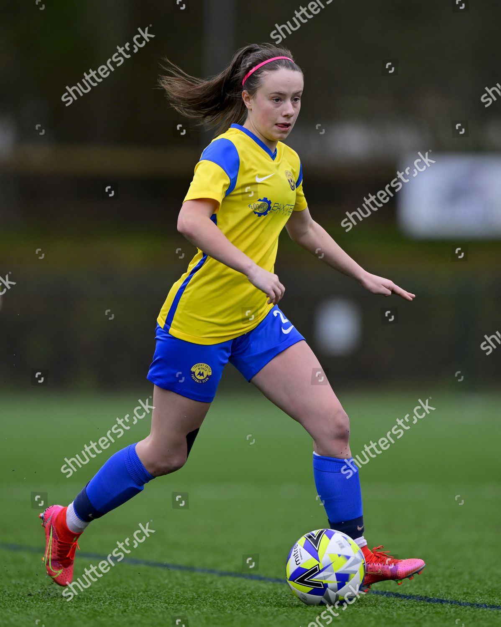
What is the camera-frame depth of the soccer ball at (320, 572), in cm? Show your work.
Edge pixels: (285, 568), (365, 568)
True span across the line of sight ≈ 30.8 cm
Apparent span = 365 - 285 = 80 px
Focal length ≈ 1830 px
Distance = focal length · true span / apparent span = 1830 · 30.8 / 80 = 704.5 cm
